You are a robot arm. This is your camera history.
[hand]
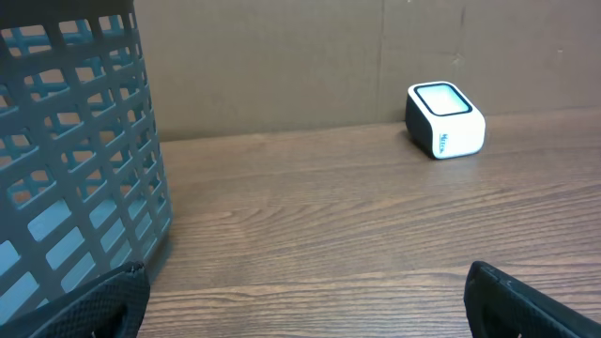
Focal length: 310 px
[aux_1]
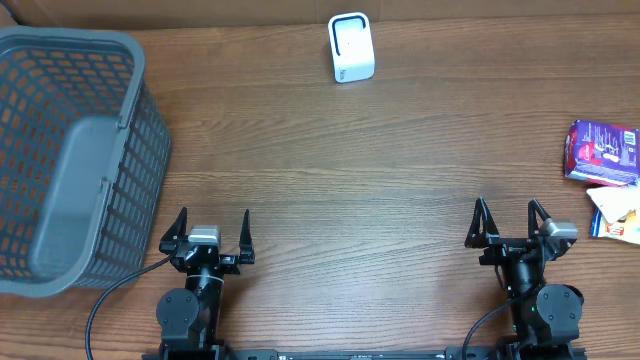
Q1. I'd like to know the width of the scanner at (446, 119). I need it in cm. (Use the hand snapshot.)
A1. The true width of the scanner at (446, 119) is 12.8 centimetres.

